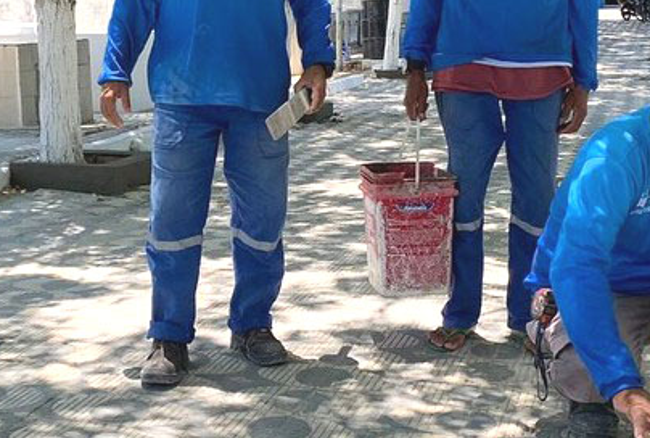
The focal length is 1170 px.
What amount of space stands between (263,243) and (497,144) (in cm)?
94

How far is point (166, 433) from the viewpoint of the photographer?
370cm

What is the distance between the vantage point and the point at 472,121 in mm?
4252

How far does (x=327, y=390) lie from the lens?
409 centimetres

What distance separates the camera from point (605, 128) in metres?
3.21

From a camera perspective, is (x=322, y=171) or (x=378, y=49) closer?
(x=322, y=171)

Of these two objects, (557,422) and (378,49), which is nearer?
(557,422)

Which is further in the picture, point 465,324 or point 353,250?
point 353,250

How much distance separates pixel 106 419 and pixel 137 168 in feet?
15.5

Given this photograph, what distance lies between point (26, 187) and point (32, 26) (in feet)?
32.5

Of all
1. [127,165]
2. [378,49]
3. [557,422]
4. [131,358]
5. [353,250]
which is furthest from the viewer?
[378,49]

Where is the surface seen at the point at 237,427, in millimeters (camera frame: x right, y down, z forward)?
(-281, 663, 3751)

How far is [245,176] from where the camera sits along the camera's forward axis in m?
4.22

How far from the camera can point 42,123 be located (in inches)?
333

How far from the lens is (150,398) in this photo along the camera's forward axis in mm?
4023

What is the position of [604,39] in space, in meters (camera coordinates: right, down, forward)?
(7.12, -4.59, 30.04)

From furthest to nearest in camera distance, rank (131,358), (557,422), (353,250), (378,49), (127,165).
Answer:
(378,49)
(127,165)
(353,250)
(131,358)
(557,422)

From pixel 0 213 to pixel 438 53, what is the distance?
4245 mm

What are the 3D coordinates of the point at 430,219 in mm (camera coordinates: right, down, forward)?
(378, 2, 4234)

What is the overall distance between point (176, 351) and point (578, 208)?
1.79 m

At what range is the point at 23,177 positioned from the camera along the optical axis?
332 inches

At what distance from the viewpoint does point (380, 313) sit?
5.06 meters

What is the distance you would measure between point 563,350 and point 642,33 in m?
31.8
